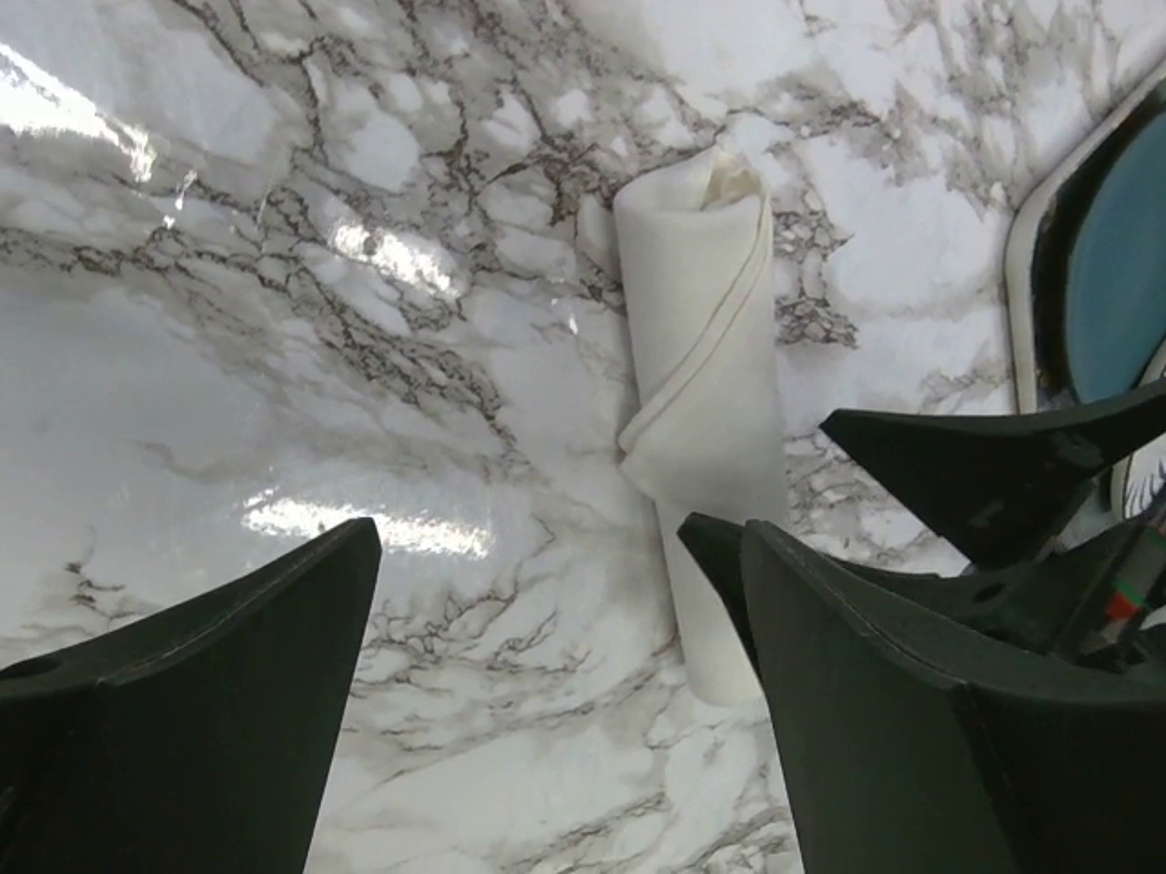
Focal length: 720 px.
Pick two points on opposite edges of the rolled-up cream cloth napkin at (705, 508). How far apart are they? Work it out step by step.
True size ≈ 23.7 cm
Endpoints: (686, 162), (716, 702)
Size in the image = √((716 - 686)² + (702 - 162)²) = 541 px
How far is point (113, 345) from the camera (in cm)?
18.5
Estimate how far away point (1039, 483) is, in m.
0.246
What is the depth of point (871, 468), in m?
0.291
